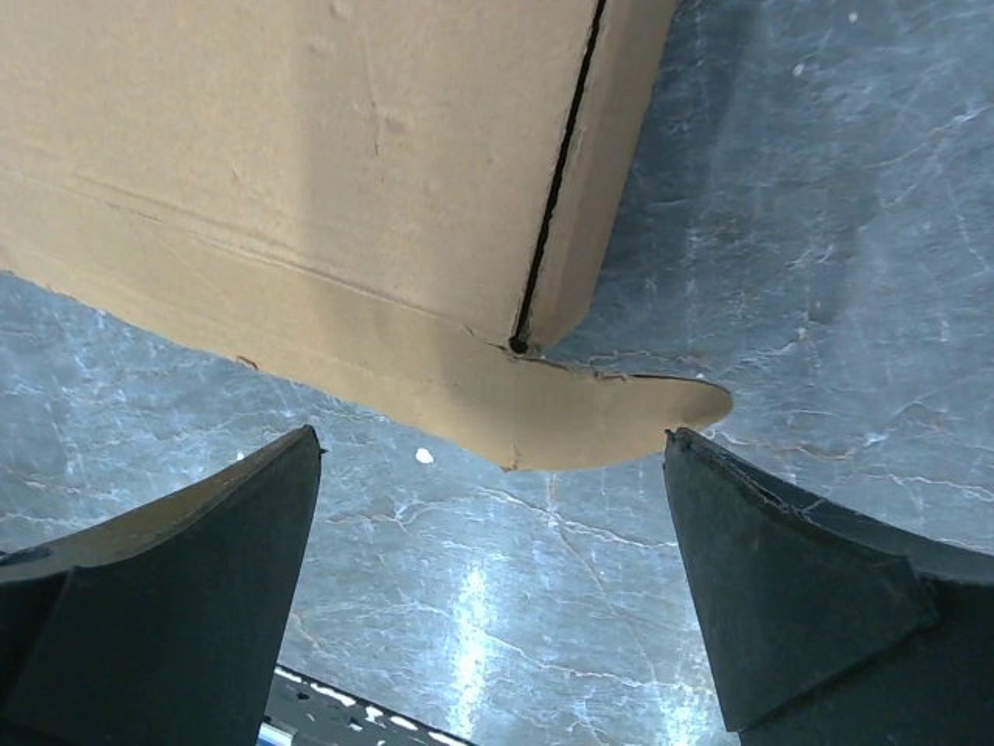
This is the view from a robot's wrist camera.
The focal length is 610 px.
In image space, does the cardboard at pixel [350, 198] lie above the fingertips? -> yes
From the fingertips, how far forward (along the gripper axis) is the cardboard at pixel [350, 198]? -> 4.4 centimeters
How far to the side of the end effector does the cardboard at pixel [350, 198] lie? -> 3.3 centimeters left
